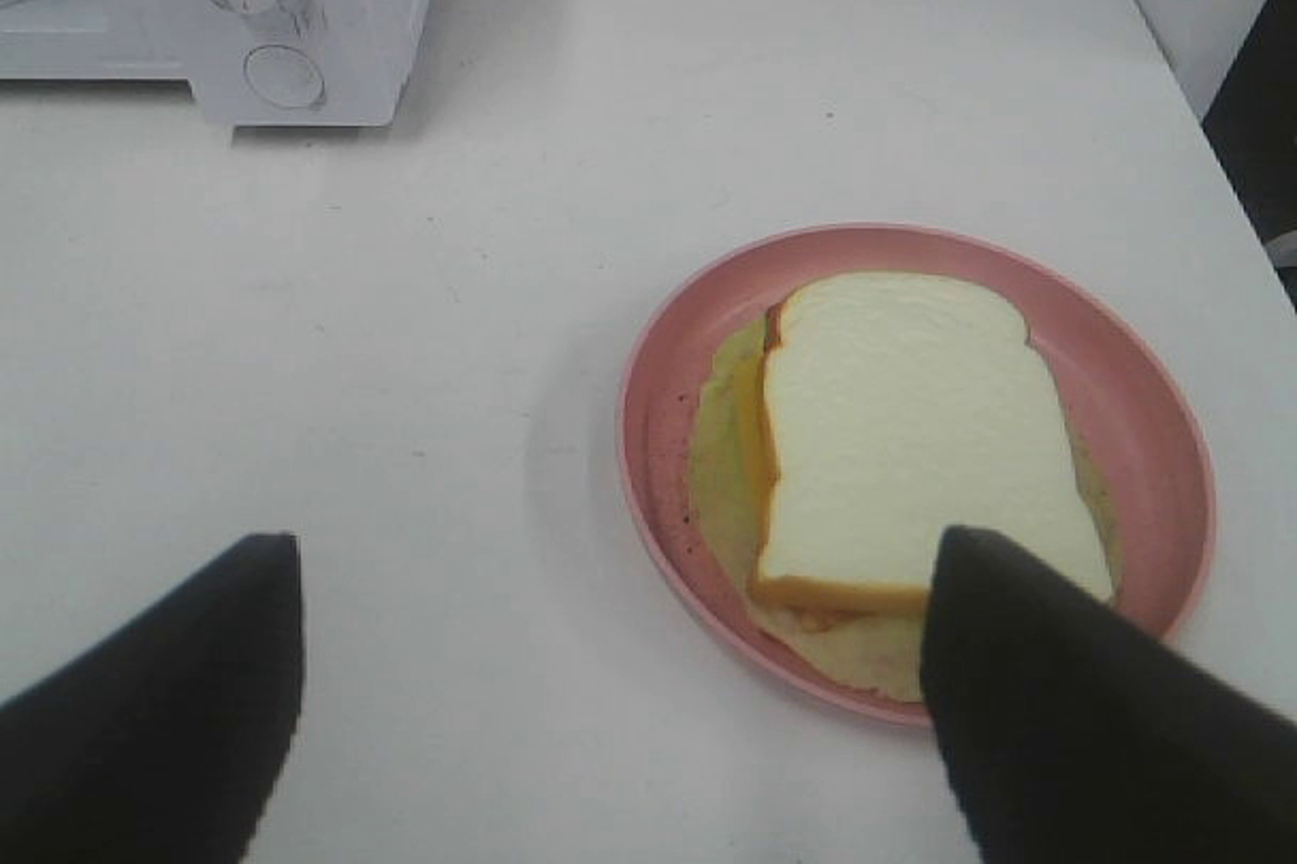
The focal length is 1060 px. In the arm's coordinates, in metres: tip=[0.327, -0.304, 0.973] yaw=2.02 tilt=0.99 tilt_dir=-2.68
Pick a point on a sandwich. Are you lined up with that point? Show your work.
Sandwich: at (903, 459)
Spot straight below the gripper: below the image
Error right in the image ≈ 0.096 m
Error up in the image ≈ 0.125 m
Image right, in the arm's axes = (cos(yaw), sin(yaw)) = (cos(2.02), sin(2.02)) = (-0.434, 0.901)
Image up, in the arm's axes = (-sin(yaw), cos(yaw)) = (-0.901, -0.434)
Move = error right × image right + error up × image up = 0.096 × (-0.434, 0.901) + 0.125 × (-0.901, -0.434) = (-0.154, 0.032) m
Target = tip + move = (0.327, -0.304) + (-0.154, 0.032) = (0.173, -0.272) m
Length of the move = √((-0.154)² + 0.032²) = 0.157 m
Lined up (within 0.02 m)? 0.157 ≥ 0.02, so no
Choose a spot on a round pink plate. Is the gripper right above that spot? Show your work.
Round pink plate: at (668, 395)
Spot straight below the gripper: below the image
Error right in the image ≈ 0.023 m
Error up in the image ≈ 0.181 m
Image right, in the arm's axes = (cos(yaw), sin(yaw)) = (cos(2.02), sin(2.02)) = (-0.434, 0.901)
Image up, in the arm's axes = (-sin(yaw), cos(yaw)) = (-0.901, -0.434)
Move = error right × image right + error up × image up = 0.023 × (-0.434, 0.901) + 0.181 × (-0.901, -0.434) = (-0.173, -0.058) m
Target = tip + move = (0.327, -0.304) + (-0.173, -0.058) = (0.154, -0.362) m
Length of the move = √((-0.173)² + (-0.058)²) = 0.182 m
Lined up (within 0.02 m)? 0.182 ≥ 0.02, so no
